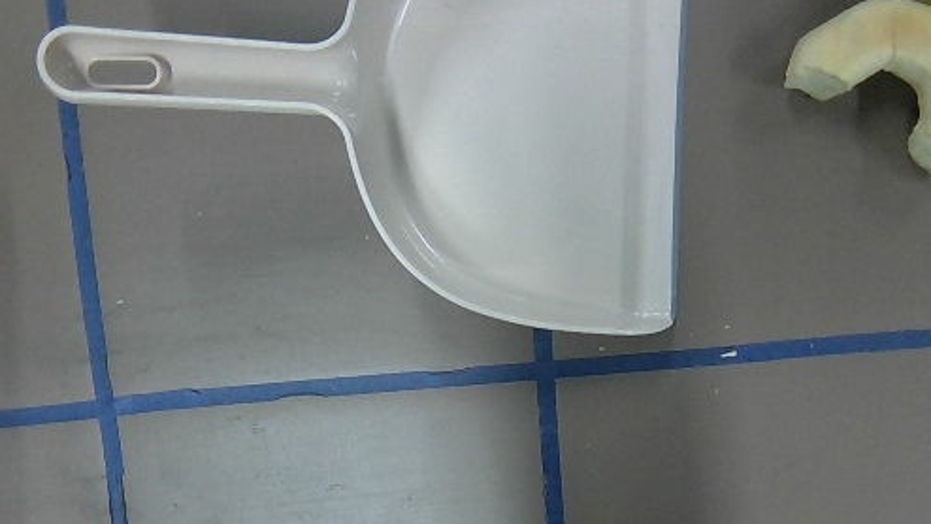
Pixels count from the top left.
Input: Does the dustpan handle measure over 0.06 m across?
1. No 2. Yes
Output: 1
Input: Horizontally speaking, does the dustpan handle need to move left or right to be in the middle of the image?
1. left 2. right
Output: 2
